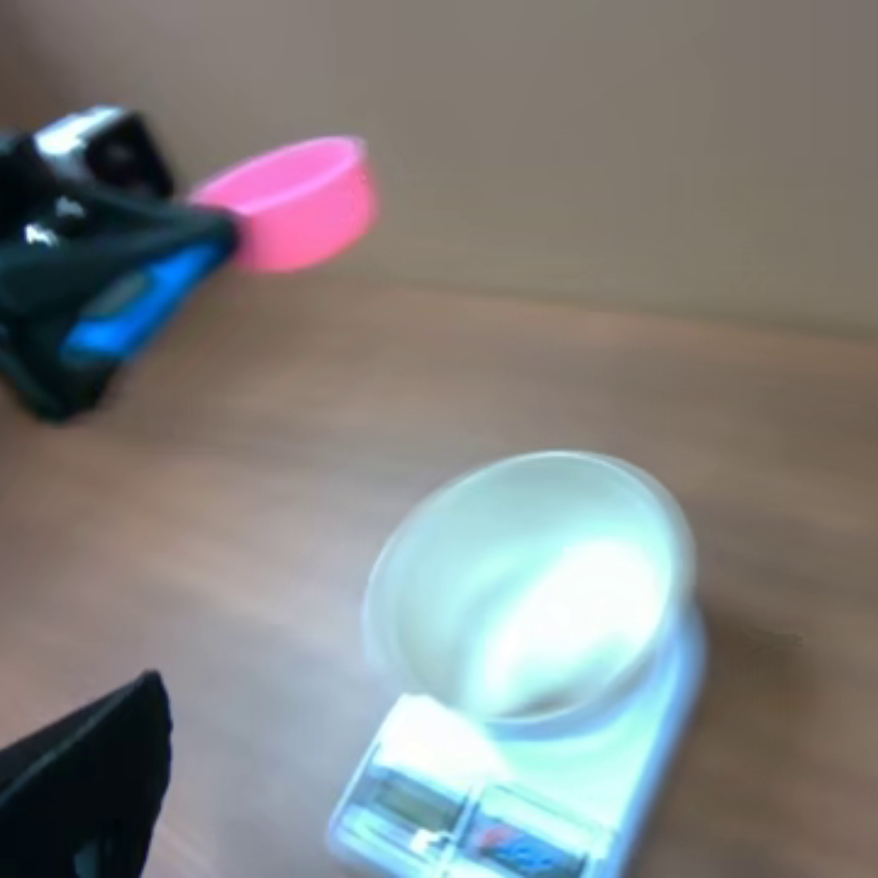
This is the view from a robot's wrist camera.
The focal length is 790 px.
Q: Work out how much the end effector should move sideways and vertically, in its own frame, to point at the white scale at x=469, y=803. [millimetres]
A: It's 49 mm left and 290 mm down in the gripper's frame.
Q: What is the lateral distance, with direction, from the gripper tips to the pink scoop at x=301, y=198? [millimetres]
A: I'd say 99 mm left.
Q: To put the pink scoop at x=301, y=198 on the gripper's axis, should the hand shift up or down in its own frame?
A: In the tool frame, the vertical direction toward the pink scoop at x=301, y=198 is up.
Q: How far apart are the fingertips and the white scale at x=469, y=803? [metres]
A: About 0.378 m from the white scale at x=469, y=803.
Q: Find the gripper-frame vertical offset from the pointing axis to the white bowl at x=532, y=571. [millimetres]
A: The gripper's vertical error to the white bowl at x=532, y=571, expressed in its own frame, is 214 mm down.
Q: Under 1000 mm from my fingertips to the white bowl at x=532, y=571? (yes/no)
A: yes
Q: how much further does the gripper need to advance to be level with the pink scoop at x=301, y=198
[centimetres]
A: Estimated 24.1 cm.
